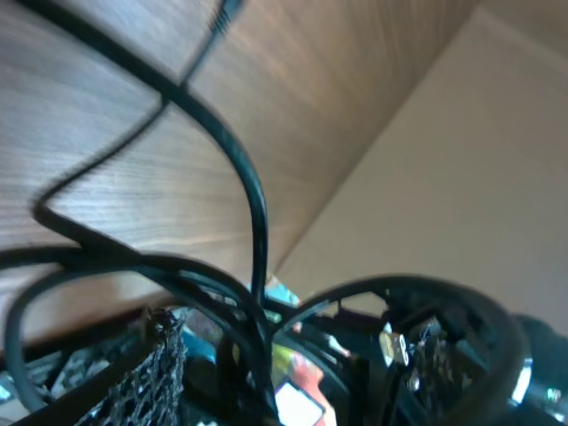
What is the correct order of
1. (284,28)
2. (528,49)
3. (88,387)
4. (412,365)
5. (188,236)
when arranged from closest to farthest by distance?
(88,387), (412,365), (284,28), (188,236), (528,49)

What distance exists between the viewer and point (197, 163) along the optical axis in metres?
0.399

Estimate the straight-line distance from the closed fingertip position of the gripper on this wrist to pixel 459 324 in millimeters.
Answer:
143

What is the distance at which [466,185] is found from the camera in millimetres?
806

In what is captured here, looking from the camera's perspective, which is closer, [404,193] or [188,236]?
[188,236]

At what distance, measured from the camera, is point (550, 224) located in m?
0.749

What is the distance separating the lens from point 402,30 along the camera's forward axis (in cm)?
56.8

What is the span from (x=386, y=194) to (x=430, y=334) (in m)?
0.695

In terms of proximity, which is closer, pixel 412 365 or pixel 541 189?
pixel 412 365

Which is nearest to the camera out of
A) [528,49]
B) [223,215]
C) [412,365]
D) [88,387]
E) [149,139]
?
[88,387]

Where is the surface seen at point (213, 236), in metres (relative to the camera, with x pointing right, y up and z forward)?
(-0.098, -0.033, 0.548)

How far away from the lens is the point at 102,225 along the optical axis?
0.351m

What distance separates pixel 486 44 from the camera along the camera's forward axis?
2.547ft

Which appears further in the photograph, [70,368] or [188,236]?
[188,236]

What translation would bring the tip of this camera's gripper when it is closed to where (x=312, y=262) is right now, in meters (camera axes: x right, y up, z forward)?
(0.068, -0.089, 0.861)

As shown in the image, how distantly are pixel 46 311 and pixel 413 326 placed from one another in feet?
1.109

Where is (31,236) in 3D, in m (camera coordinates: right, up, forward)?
(-0.189, -0.017, 0.297)

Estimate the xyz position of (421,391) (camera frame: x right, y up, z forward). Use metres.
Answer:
(0.070, -0.091, 0.191)

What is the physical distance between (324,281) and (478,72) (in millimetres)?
582

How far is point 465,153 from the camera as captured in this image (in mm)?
804

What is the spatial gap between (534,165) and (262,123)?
622mm

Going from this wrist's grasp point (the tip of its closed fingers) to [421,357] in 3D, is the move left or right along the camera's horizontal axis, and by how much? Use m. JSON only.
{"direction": "right", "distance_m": 0.068}

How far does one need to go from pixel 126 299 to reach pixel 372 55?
1.528 ft

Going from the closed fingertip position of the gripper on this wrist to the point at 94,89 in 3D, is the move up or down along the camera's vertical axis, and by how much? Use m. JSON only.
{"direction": "up", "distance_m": 0.114}

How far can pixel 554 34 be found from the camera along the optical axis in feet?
2.263

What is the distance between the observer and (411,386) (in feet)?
0.625

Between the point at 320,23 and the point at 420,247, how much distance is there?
1.963ft
